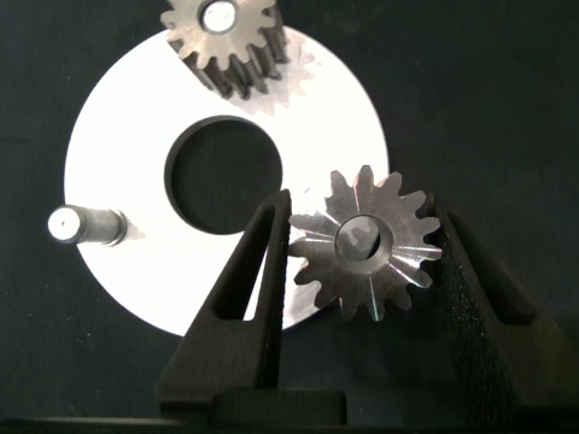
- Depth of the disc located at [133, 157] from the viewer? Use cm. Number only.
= 17.5
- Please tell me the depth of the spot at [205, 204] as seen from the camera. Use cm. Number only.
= 17.6
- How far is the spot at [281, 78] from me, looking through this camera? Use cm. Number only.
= 16.9
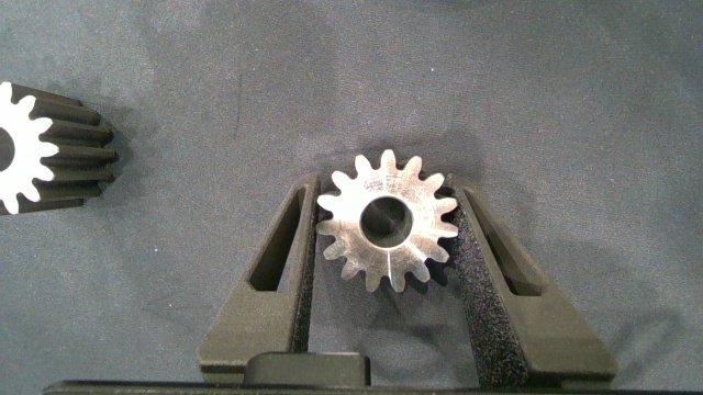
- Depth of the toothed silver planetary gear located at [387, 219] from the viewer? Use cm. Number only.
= 12.2
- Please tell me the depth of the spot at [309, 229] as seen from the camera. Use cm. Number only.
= 9.5
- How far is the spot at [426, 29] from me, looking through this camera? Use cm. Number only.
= 12.4
